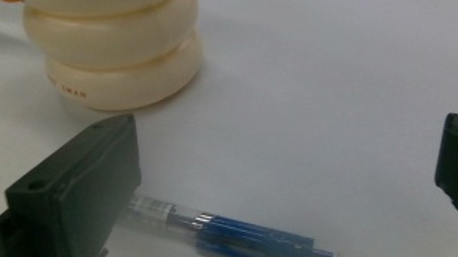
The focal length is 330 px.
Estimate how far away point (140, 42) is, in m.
0.177
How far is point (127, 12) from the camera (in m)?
0.168
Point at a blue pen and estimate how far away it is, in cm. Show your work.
Location: (263, 247)
Edge pixels: (225, 256), (234, 219)
Size in the image = √((234 − 225)² + (256 − 219)²) = 38 px
Actual size ≈ 1.6 cm
Distance = focal length × actual size ÷ size in the image = 330 × 1.6 ÷ 38 = 13.9 cm
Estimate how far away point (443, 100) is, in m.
0.220
